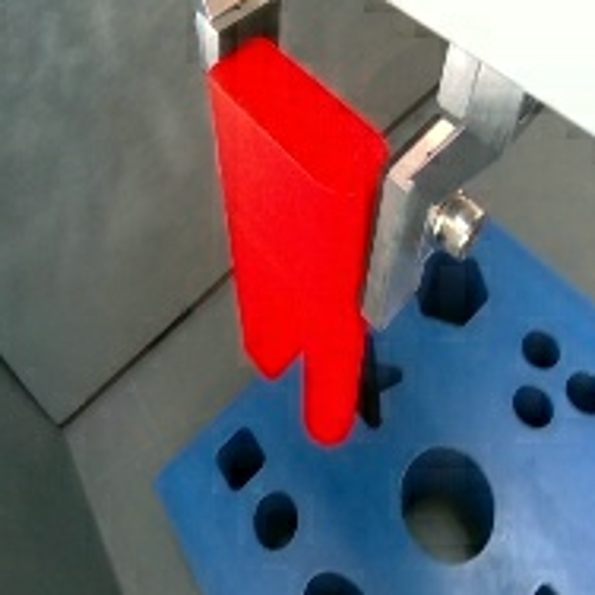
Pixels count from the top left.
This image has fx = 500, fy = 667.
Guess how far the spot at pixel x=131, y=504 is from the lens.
Close to 31.4 centimetres.
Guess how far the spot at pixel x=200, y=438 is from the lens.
Close to 27.2 centimetres.
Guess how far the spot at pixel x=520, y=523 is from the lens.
Close to 22.4 centimetres.
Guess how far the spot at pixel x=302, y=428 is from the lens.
Close to 26.4 centimetres.
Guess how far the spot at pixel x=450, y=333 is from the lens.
Close to 27.6 centimetres.
